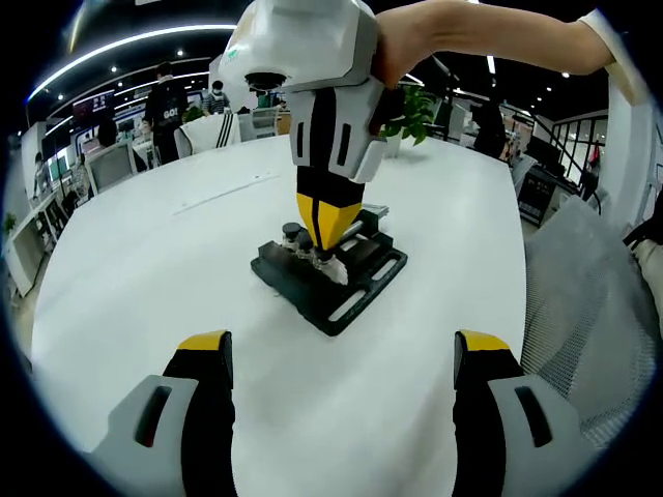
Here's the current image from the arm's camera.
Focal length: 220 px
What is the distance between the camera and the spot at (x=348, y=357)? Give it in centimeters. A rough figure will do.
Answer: 17 centimeters.
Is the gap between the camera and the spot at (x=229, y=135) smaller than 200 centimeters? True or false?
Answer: True.
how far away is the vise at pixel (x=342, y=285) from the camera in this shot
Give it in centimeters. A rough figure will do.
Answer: 21 centimeters.
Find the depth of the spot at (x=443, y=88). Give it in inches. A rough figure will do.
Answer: 65 inches.
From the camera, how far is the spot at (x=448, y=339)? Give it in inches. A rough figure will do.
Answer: 7 inches.
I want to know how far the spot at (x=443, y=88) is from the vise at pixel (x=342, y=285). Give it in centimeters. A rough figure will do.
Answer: 240 centimeters.
